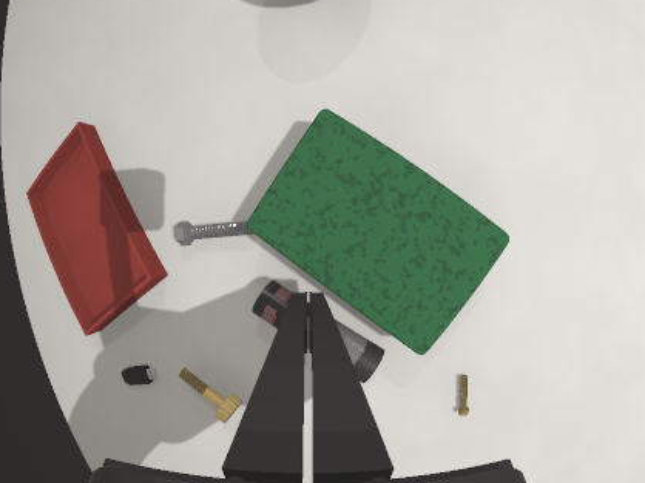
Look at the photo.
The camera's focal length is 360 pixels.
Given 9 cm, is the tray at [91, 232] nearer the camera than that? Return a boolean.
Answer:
False
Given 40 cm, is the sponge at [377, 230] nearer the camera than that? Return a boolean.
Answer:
True
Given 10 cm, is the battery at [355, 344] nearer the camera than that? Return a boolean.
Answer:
False
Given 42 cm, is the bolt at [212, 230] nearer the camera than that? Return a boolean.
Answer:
True
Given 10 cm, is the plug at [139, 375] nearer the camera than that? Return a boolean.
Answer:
False
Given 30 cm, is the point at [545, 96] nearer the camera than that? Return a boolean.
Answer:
True
